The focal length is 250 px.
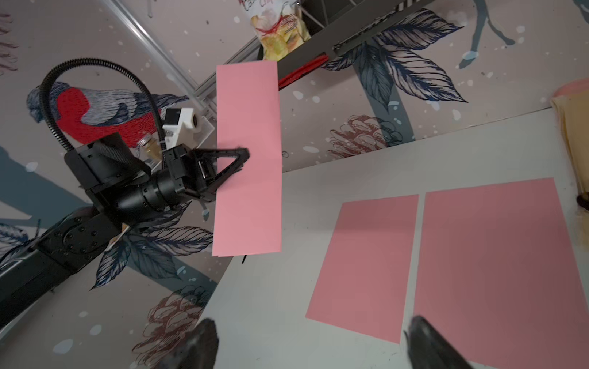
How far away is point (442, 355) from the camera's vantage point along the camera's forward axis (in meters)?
0.077

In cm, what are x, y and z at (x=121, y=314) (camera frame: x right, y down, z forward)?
(-47.6, 33.5, 70.7)

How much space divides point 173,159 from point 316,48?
12.60 inches

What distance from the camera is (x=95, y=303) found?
2.204 feet

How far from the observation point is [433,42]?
0.542 meters

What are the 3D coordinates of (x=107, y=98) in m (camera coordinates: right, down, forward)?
(-0.533, -0.228, 0.745)

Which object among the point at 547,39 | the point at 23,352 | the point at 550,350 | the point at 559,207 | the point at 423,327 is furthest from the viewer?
the point at 23,352

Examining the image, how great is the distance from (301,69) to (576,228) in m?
0.532

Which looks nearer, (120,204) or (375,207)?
(120,204)

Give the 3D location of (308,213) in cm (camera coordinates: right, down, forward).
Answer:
(4.5, 8.4, 75.9)

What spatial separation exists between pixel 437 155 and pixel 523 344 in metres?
0.394

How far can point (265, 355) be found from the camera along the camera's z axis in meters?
0.531

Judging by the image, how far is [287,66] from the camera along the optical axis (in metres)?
0.521

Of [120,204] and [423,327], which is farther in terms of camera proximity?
[120,204]

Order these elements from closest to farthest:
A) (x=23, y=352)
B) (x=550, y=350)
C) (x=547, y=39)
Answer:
(x=550, y=350) → (x=547, y=39) → (x=23, y=352)

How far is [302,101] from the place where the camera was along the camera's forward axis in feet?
2.613

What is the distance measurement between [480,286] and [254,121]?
1.403 feet

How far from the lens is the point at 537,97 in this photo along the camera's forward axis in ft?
1.690

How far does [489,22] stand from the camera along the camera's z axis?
1.565 ft

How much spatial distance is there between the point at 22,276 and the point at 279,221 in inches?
11.82

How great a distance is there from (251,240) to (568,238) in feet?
1.510

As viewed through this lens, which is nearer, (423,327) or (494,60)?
(423,327)

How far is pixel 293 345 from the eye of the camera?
0.503 meters
